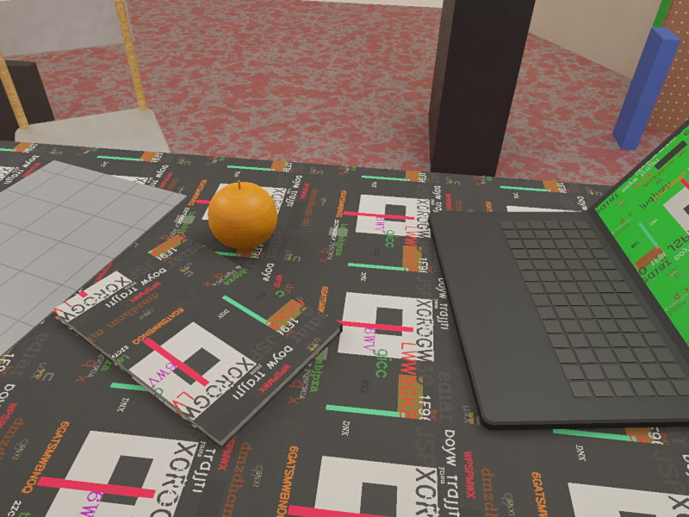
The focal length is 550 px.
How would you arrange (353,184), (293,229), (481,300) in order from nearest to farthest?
1. (481,300)
2. (293,229)
3. (353,184)

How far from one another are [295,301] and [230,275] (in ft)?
0.273

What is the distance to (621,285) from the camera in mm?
594

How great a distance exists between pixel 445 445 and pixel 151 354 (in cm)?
27.7

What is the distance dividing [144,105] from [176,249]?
148.2 cm

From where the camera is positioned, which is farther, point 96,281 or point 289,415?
point 96,281

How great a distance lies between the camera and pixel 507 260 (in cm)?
62.4

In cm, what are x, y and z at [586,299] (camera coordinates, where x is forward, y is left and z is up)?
(57.6, -25.5, -4.3)

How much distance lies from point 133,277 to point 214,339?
0.135 meters

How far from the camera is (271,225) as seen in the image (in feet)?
2.046

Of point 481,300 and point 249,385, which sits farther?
point 481,300

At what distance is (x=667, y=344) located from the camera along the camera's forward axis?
1.743ft

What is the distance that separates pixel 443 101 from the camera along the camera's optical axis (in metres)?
2.286

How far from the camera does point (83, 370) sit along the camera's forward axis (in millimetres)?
505

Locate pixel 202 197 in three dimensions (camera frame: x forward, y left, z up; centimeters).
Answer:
(73.0, 18.9, 8.1)

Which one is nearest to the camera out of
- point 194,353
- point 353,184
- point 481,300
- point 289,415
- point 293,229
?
point 289,415

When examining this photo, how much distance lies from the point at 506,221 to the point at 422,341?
227 mm

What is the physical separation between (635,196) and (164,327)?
552 mm

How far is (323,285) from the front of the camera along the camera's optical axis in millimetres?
602

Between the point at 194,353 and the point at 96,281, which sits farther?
the point at 96,281

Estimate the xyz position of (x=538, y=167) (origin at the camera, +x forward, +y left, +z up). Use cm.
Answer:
(259.7, -92.4, 43.2)

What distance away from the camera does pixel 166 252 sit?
2.035ft

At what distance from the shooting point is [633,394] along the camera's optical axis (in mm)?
483
